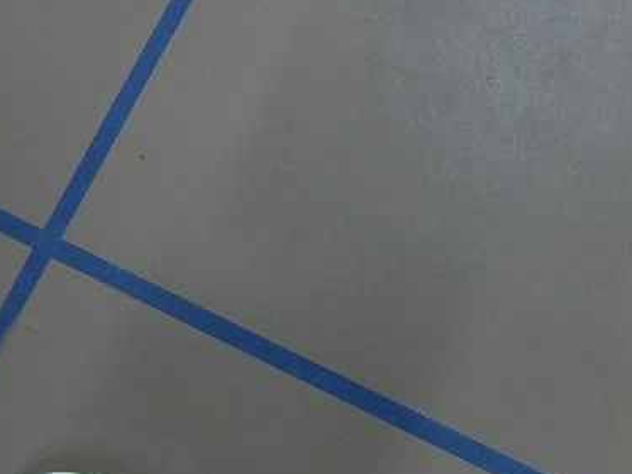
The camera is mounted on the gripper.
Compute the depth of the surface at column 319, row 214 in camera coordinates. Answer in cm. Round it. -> Approx. 37 cm.
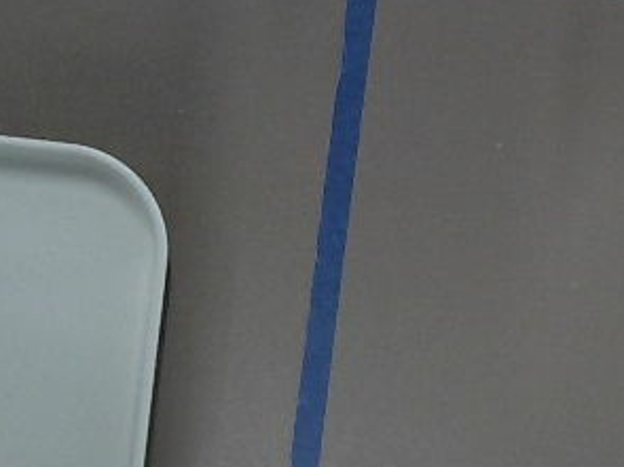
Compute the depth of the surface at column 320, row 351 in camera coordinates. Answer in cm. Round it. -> Approx. 34 cm.
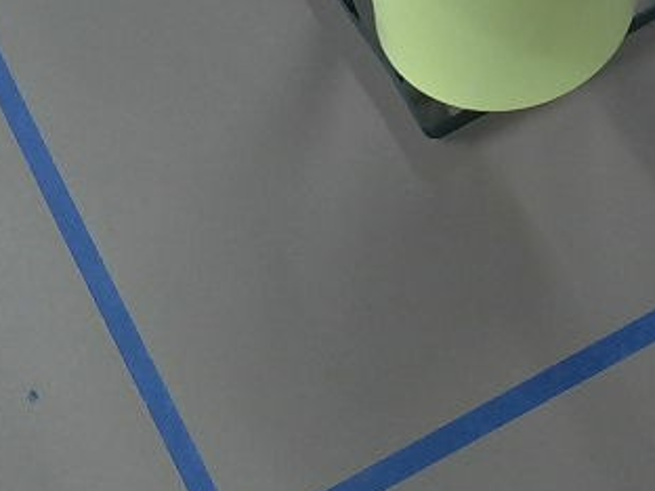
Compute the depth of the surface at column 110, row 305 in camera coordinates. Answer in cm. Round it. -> Approx. 38 cm.
